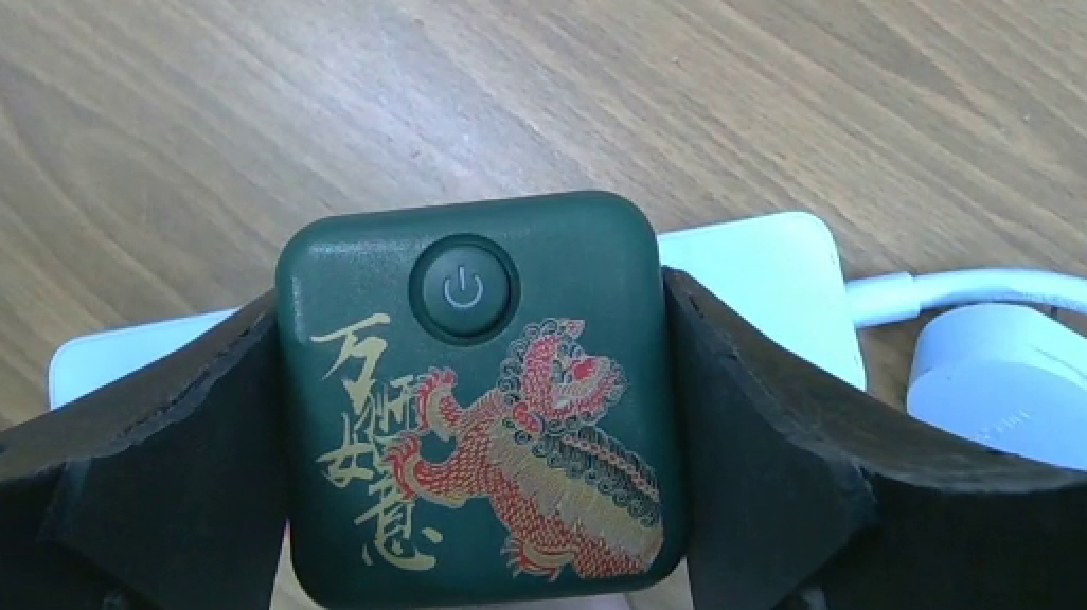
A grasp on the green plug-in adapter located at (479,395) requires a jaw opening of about 53 millimeters.
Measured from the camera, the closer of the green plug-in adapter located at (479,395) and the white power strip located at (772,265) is the green plug-in adapter.
